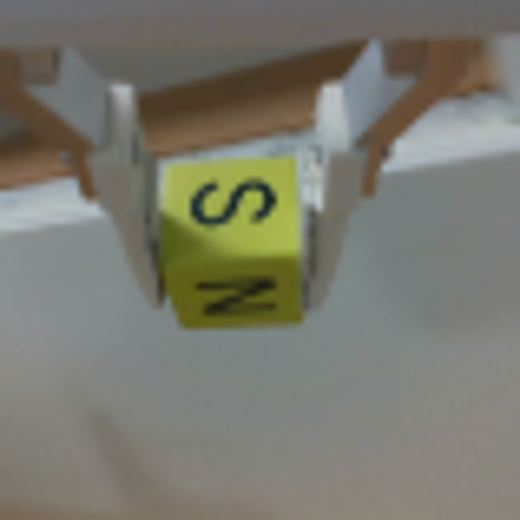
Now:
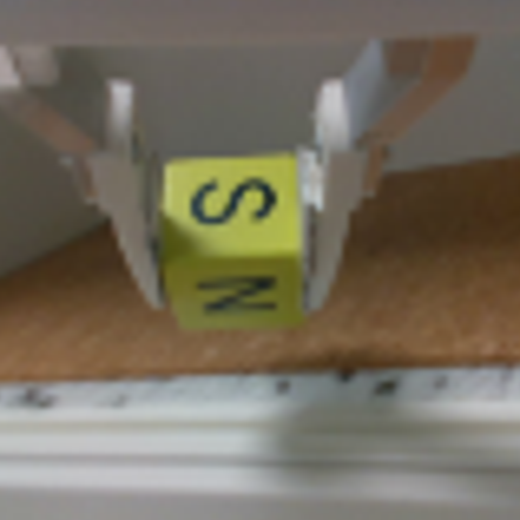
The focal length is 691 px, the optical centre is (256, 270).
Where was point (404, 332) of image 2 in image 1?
[172, 144]
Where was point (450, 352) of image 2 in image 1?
[185, 148]
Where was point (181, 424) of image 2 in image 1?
[44, 203]
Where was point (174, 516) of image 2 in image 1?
[31, 241]
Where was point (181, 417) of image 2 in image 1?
[45, 200]
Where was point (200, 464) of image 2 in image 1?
[46, 215]
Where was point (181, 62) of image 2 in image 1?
out of view
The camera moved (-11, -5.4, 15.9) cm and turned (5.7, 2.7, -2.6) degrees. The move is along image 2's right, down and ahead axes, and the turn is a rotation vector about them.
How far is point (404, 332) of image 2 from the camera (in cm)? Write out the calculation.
In image 1: (172, 144)
Lens distortion: small
Without the rotation = (172, 144) rotated by (-5.7, -2.7, 2.6) degrees = (144, 209)
Parallax in x = 144 - 404 = -260 px
Pixels from centre = 144 - 256 = -112 px
Depth = (focal length * move right - pixels from centre * move ahead) / parallax = (691 * (-11) - (-112) * 15.9) / (-260) = (-7601 - (-1780.8)) / (-260) = -5820.2 / (-260) = 22.4 cm
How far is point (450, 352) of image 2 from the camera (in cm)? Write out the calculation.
In image 1: (185, 148)
Lens distortion: small
Without the rotation = (185, 148) rotated by (-5.7, -2.7, 2.6) degrees = (157, 214)
Parallax in x = 157 - 450 = -293 px
Pixels from centre = 157 - 256 = -99 px
Depth = (focal length * move right - pixels from centre * move ahead) / parallax = (691 * (-11) - (-99) * 15.9) / (-293) = (-7601 - (-1574.1)) / (-293) = -6026.9 / (-293) = 20.6 cm
